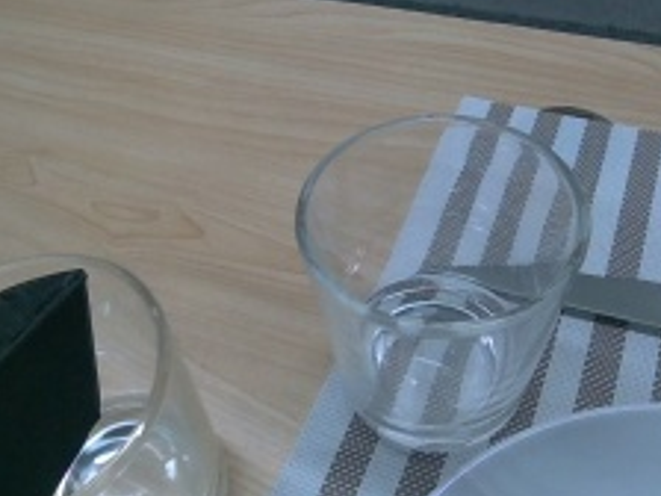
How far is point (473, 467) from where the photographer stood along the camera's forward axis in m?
0.186

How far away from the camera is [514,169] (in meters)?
0.185

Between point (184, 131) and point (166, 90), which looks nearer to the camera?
point (184, 131)

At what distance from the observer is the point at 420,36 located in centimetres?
35.6

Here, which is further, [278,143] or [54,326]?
[278,143]

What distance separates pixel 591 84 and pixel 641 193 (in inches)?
2.95

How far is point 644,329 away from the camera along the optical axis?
228mm

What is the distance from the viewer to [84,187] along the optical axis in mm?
309

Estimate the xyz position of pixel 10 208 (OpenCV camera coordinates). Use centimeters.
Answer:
(-15.3, -1.9, 30.6)

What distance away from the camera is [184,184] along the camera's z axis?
302 millimetres

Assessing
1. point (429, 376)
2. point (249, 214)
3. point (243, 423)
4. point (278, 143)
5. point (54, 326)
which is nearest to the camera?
point (54, 326)

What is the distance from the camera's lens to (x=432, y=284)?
238 mm

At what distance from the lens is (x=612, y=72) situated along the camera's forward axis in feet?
1.049

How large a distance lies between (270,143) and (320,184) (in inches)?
5.72

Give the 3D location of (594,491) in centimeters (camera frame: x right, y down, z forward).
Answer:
(7.7, 7.1, 18.7)

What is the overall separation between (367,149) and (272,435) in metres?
0.103

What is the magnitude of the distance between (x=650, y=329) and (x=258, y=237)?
0.157 metres
